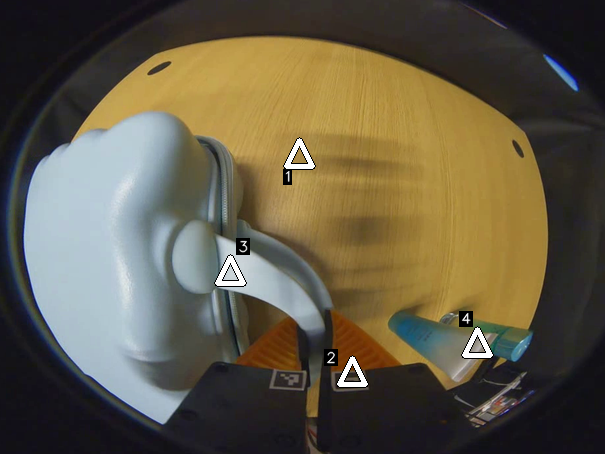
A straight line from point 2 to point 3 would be 79 mm long.
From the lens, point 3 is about 100 mm away.
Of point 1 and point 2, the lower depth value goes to point 2.
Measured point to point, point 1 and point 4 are 254 mm apart.
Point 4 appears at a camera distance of 89 mm.
